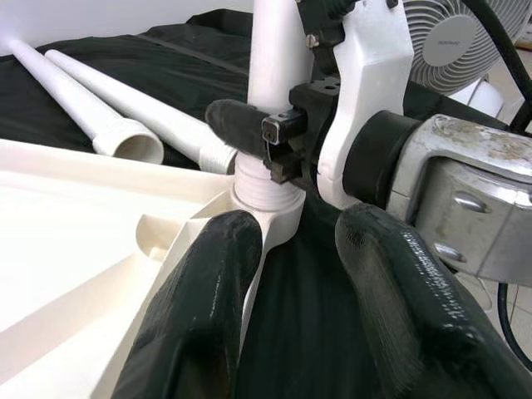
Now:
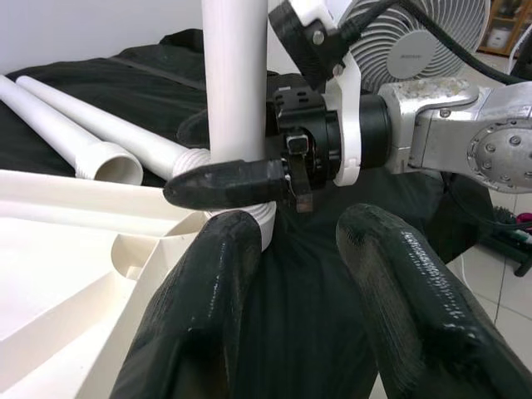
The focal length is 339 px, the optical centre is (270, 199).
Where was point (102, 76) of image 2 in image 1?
[129, 53]
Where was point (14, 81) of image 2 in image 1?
[43, 54]
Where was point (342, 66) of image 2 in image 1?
moved
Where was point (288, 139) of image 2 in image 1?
moved
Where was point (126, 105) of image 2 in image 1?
[151, 83]
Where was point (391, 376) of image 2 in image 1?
on the gripper
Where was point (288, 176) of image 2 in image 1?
moved
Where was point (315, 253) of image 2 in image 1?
hidden
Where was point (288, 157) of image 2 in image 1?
moved
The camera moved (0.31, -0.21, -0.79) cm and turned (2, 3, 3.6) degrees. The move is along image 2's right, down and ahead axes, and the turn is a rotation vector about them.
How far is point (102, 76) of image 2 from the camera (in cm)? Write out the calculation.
Same point in image 1: (129, 53)
Lens distortion: small
With the camera's turn undone = (129, 53) rotated by (-2, -3, -3.6) degrees = (101, 73)
Disparity in y = 73 − 76 = -3 px, too small to triangulate
Depth ≈ 54.8 cm
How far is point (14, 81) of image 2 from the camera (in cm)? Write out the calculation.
Same point in image 1: (43, 54)
Lens distortion: small
With the camera's turn undone = (43, 54) rotated by (-2, -3, -3.6) degrees = (11, 78)
Disparity in x = 11 − 14 = -3 px, too small to triangulate
Depth ≈ 46.5 cm
